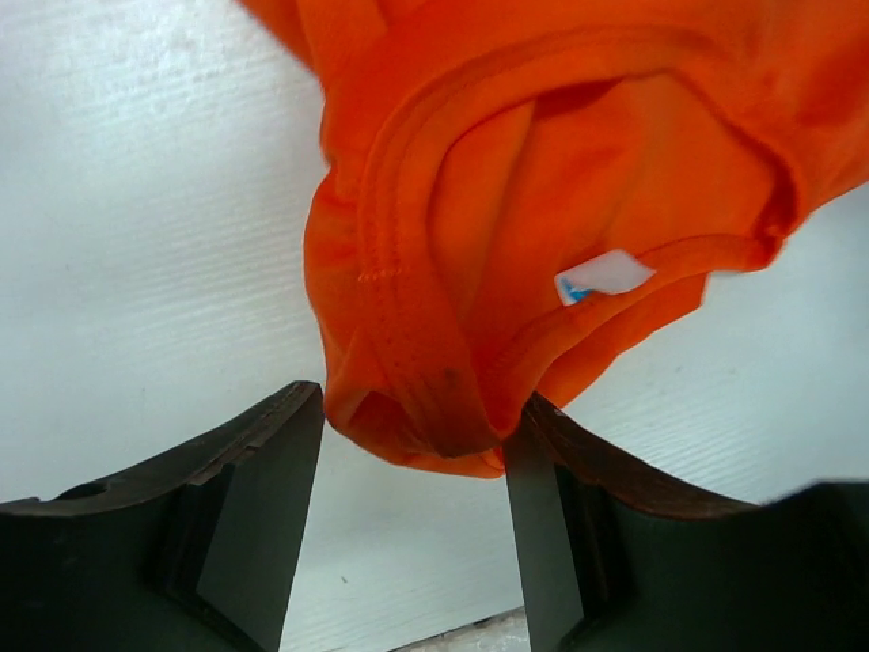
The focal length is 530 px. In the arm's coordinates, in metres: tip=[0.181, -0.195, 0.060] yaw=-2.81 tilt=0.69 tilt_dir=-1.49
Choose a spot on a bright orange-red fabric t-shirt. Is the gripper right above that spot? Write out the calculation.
Bright orange-red fabric t-shirt: pixel (511, 141)
Spot straight below the gripper: (409, 394)
Gap right in the picture ≈ 0.028 m
Gap up in the picture ≈ 0.068 m
Picture right, in the arm's axes = (cos(yaw), sin(yaw)) = (cos(-2.81), sin(-2.81)) = (-0.946, -0.326)
Picture up, in the arm's axes = (-sin(yaw), cos(yaw)) = (0.326, -0.946)
Move = gap right × picture right + gap up × picture up = 0.028 × (-0.946, -0.326) + 0.068 × (0.326, -0.946) = (-0.004, -0.073) m
New position = tip + move = (0.181, -0.195) + (-0.004, -0.073) = (0.177, -0.268) m
Distance to move = √((-0.004)² + (-0.073)²) = 0.073 m
Lined up (within 0.02 m)? 0.073 ≥ 0.02, so no
